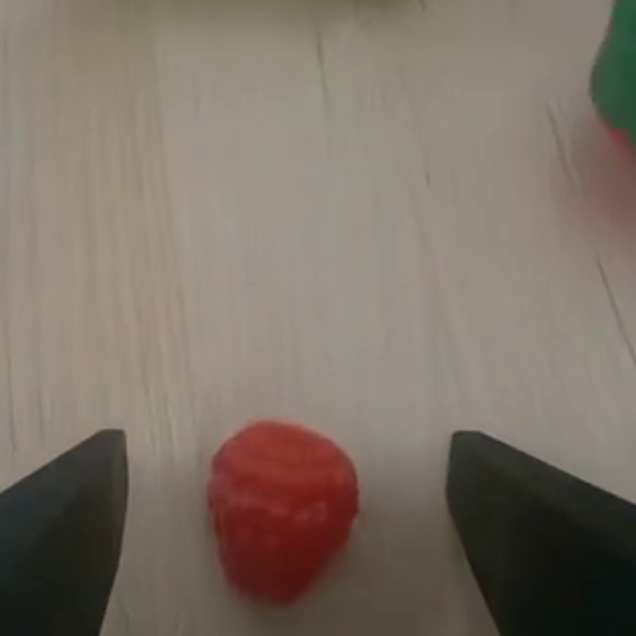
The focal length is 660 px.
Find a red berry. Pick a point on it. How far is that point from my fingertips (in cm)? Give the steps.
Where the fingertips would meet: at (299, 471), depth ~ 10.9 cm
Red berry: at (282, 484), depth ~ 9.6 cm
Forward = object depth - fingertip depth = 9.6 - 10.9 = -1.3 cm
Right of the fingertips ~ -0.4 cm
Down from the fingertips ~ 0.0 cm
Total distance = sqrt(forward**2 + right**2 + down**2) = sqrt((-1.3)**2 + (-0.4)**2 + 0.0**2) = 1.4 cm
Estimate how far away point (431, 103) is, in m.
0.136
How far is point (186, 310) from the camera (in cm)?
12.5
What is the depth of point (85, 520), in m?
0.079
